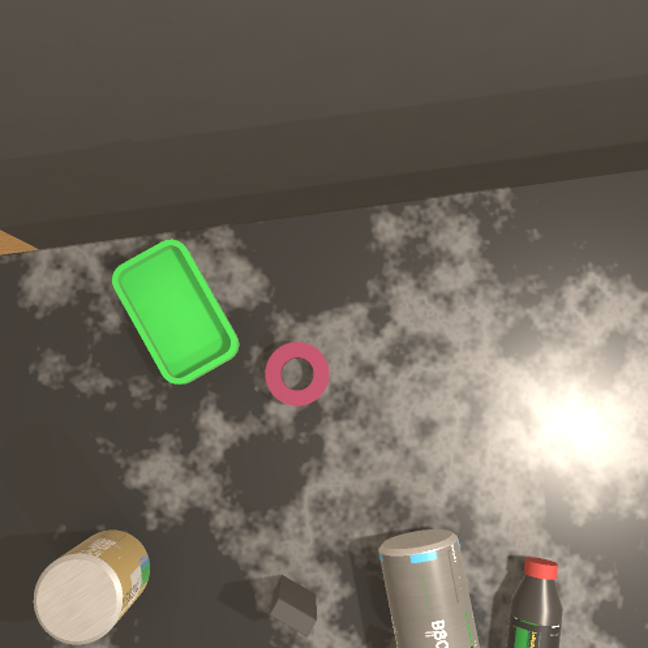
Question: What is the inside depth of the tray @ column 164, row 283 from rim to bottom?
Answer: 15 millimetres

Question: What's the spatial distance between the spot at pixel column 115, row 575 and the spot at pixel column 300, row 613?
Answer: 160 millimetres

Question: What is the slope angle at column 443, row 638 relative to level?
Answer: 4°

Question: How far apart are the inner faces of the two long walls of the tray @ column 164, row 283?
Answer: 68 millimetres

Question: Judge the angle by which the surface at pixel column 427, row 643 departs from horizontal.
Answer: 20°

